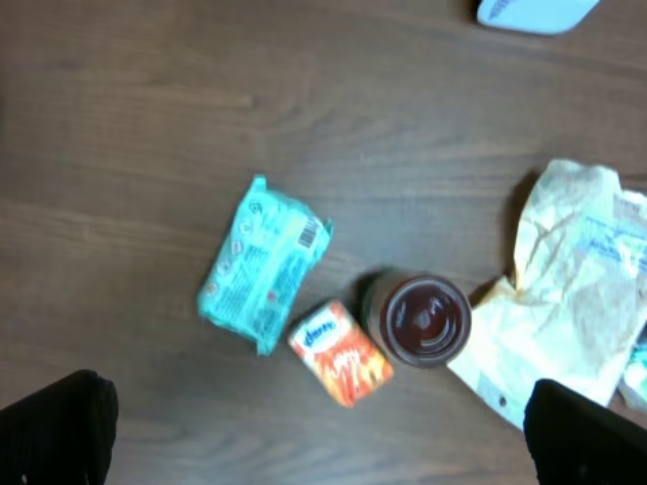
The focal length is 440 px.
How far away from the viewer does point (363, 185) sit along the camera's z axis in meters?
0.377

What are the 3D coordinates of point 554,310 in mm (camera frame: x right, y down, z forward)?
(187, 55, 356)

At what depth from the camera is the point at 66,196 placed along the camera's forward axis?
355mm

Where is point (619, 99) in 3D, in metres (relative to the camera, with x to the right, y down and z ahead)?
(0.271, -0.131, 0.401)

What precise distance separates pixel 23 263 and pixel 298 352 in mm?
235

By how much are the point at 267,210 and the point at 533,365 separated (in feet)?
0.802

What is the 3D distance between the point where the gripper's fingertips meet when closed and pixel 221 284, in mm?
252

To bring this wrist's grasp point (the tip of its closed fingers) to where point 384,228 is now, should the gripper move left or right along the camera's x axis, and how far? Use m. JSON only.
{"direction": "right", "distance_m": 0.055}

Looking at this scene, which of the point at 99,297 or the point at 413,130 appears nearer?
the point at 99,297

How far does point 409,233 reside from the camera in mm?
380

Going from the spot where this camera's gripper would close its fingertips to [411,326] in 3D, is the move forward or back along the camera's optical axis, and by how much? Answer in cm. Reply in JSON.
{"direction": "forward", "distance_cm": 19.7}

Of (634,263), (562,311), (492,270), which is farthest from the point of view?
(492,270)

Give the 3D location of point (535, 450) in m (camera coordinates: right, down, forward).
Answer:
(0.045, 0.044, 0.092)

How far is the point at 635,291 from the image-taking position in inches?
12.89

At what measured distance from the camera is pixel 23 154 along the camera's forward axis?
1.157 ft

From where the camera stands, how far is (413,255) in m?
0.379

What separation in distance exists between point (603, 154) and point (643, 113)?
5.6 centimetres

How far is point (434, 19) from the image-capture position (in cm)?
38.8

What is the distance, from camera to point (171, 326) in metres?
0.360

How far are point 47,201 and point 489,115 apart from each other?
1.259 feet

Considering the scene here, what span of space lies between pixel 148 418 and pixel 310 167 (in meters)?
0.248

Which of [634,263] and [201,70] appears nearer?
[634,263]

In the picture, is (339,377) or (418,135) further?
(418,135)

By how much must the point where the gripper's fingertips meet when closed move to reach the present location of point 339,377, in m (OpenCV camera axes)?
(0.015, 0.073, 0.249)

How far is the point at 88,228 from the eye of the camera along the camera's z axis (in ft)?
1.167

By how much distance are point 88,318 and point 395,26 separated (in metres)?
0.361

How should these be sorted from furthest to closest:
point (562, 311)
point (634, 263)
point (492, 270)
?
point (492, 270) > point (562, 311) > point (634, 263)
